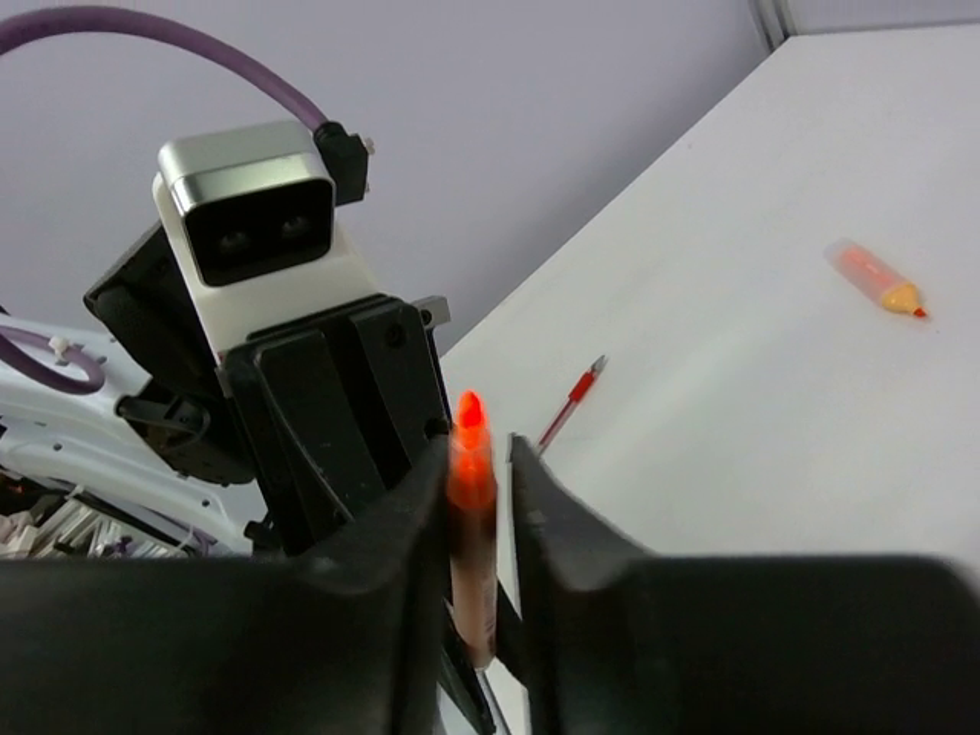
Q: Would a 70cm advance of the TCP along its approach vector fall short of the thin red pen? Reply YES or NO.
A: NO
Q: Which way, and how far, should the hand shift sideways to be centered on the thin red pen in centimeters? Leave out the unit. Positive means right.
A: +10.0
